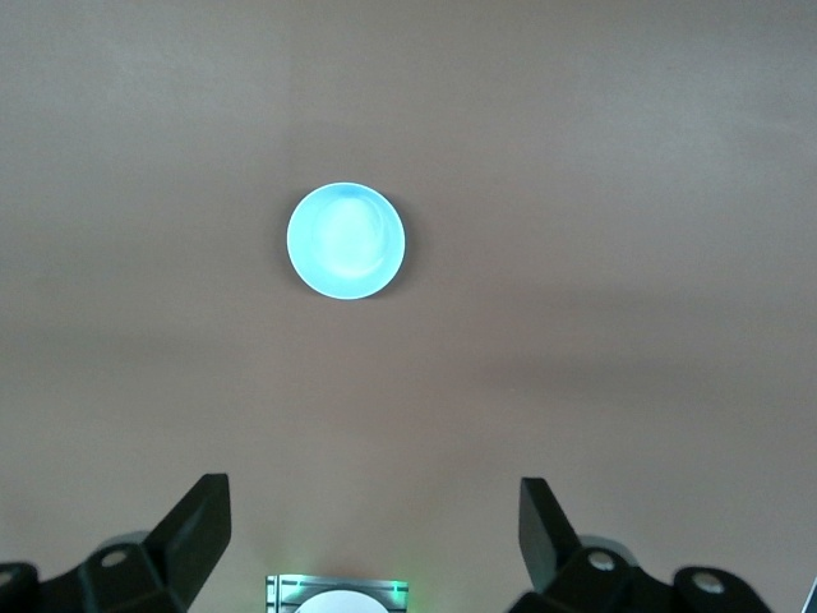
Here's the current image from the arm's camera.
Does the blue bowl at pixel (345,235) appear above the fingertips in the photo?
yes
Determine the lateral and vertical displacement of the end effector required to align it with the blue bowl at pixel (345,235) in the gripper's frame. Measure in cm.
5.8 centimetres left, 9.5 centimetres up
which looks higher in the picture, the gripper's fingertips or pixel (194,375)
pixel (194,375)
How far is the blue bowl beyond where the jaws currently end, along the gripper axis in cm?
roughly 39.1 centimetres
